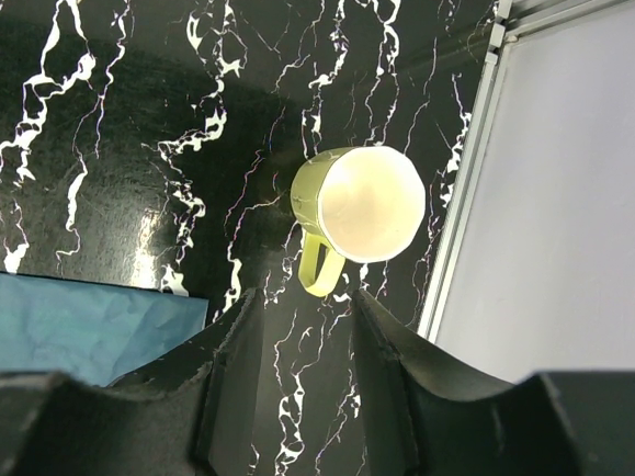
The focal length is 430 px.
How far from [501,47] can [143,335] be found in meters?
0.467

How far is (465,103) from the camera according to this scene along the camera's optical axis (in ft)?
1.441

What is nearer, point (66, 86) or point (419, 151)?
point (66, 86)

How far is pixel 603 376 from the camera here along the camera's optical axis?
0.034 meters

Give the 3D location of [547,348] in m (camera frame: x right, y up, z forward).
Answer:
(0.209, -0.100, 0.389)

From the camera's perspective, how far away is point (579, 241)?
37.7cm

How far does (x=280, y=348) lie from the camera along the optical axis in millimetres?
424

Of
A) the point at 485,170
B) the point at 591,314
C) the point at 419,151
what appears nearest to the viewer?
the point at 591,314

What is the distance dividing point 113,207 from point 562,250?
39.7 cm

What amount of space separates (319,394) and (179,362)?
0.390 meters

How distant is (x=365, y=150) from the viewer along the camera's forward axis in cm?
29.5

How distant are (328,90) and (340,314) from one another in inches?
8.56

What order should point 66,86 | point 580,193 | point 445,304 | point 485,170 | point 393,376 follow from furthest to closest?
point 445,304
point 485,170
point 580,193
point 66,86
point 393,376

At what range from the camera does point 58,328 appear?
355 mm

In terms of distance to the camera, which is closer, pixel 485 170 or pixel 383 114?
pixel 383 114

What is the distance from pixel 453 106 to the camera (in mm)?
436

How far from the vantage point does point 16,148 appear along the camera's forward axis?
32.6 centimetres

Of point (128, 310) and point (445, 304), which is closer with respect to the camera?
point (128, 310)

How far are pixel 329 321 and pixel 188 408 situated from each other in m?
0.382

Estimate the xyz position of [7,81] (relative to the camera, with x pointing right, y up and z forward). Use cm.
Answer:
(-23.3, 11.7, 31.6)

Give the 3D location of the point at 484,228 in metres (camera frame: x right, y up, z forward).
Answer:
(0.188, 0.010, 0.486)

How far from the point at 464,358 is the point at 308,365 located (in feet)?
0.601

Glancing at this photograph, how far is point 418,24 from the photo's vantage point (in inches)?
16.11
